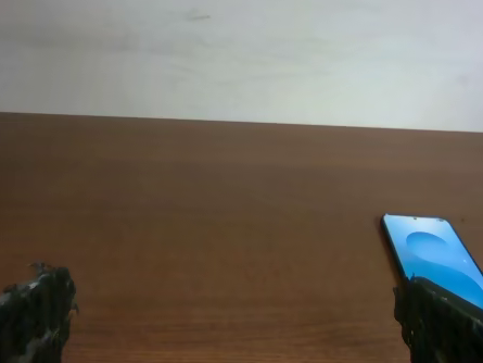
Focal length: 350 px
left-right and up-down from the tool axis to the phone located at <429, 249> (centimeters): 18.9 right, 15.8 down
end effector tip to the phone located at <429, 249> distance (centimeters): 32.5
